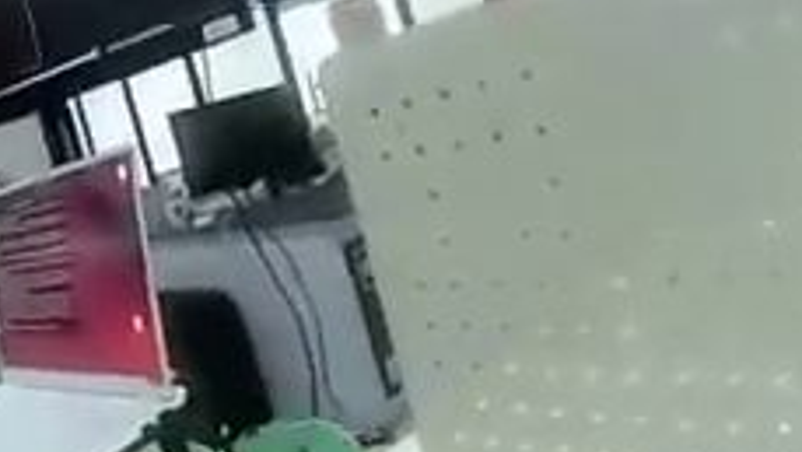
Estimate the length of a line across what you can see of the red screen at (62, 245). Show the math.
True size ≈ 23.0 cm
Edges: (50, 172), (85, 379)
Size in pixels = √((85 - 50)² + (379 - 172)²) = 210 px
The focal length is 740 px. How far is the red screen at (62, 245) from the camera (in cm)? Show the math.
Depth = focal length · true size / size in pixels = 740 · 23.0 / 210 = 81.0 cm
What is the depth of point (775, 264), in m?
0.27
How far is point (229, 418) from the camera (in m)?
2.61
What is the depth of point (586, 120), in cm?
31.7
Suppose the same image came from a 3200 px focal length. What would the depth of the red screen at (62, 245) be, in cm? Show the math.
Depth = focal length · true size / size in pixels = 3200 · 23.0 / 210 = 350.5 cm
